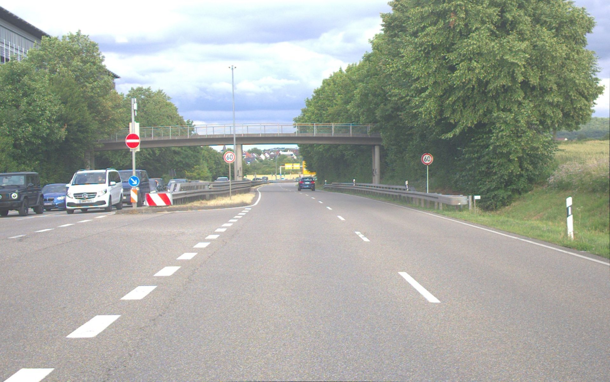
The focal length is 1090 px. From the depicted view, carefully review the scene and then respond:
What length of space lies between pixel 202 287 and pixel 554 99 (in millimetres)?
34873

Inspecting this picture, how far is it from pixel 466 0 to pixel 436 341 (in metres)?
38.0

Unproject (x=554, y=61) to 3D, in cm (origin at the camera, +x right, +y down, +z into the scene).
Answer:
(1070, -529, 4620)

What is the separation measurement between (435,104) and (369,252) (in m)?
26.6

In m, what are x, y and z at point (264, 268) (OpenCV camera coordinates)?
(-0.62, 1.30, 17.56)

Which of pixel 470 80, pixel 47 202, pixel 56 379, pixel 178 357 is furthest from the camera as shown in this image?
pixel 47 202

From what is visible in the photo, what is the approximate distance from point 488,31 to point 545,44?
10.8ft

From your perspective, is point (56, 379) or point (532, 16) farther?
point (532, 16)

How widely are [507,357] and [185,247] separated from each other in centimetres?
1396

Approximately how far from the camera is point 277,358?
29.1 feet

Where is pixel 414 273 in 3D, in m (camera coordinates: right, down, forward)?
(1.72, 1.33, 16.76)

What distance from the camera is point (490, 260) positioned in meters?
19.2

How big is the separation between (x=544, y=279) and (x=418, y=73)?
3317cm

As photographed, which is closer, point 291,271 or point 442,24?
point 291,271

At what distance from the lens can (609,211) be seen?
34.7m

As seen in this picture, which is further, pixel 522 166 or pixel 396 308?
pixel 522 166

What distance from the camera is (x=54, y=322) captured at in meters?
11.2

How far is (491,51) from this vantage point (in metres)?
46.3

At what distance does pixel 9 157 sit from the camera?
78474 millimetres

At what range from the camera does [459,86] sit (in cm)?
4768

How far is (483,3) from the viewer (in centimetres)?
4747

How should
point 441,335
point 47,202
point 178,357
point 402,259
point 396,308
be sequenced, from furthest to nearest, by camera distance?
point 47,202, point 402,259, point 396,308, point 441,335, point 178,357

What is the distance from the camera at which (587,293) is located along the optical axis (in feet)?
46.2
